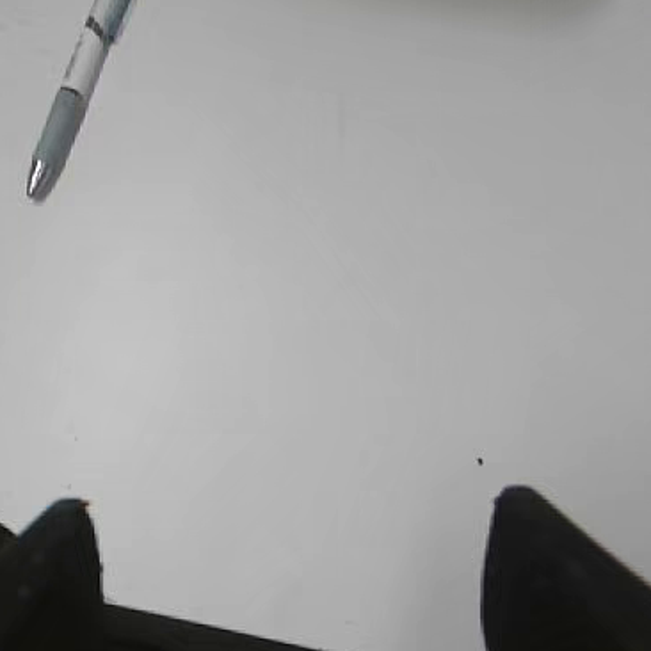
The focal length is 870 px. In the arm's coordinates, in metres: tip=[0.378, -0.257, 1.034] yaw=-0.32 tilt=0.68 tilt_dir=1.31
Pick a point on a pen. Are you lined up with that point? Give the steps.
Pen: at (80, 86)
Spot straight below the gripper: (314, 580)
Offset right in the picture ≈ -0.106 m
Offset up in the picture ≈ 0.224 m
Picture right, in the arm's axes = (cos(yaw), sin(yaw)) = (cos(-0.32), sin(-0.32)) = (0.949, -0.315)
Picture up, in the arm's axes = (-sin(yaw), cos(yaw)) = (0.315, 0.949)
Move = offset right × picture right + offset up × picture up = -0.106 × (0.949, -0.315) + 0.224 × (0.315, 0.949) = (-0.030, 0.246) m
New position = tip + move = (0.378, -0.257) + (-0.030, 0.246) = (0.348, -0.011) m
Length of the move = √((-0.030)² + 0.246²) = 0.248 m
Lined up (within 0.02 m)? 0.248 ≥ 0.02, so no
